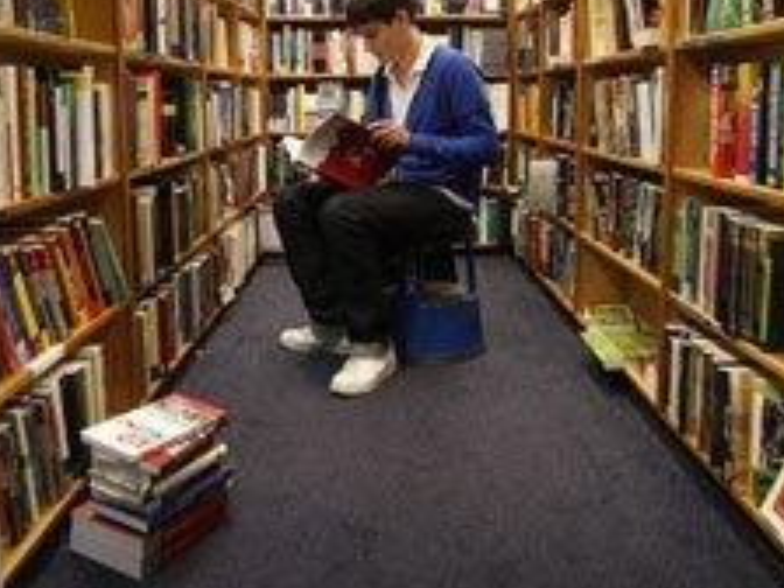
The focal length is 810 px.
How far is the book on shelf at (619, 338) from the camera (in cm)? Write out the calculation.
Endpoints: (580, 338), (656, 338)
Physical size ≈ 25.2 cm
Size in pixels = 656 − 580 = 76 px
Depth = focal length × physical size / size in pixels = 810 × 25.2 / 76 = 268.6 cm
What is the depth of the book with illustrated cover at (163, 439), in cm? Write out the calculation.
Endpoints: (90, 463), (226, 411)
Physical size ≈ 29.9 cm
Size in pixels = √((226 − 90)² + (463 − 411)²) = 146 px
Depth = focal length × physical size / size in pixels = 810 × 29.9 / 146 = 165.9 cm
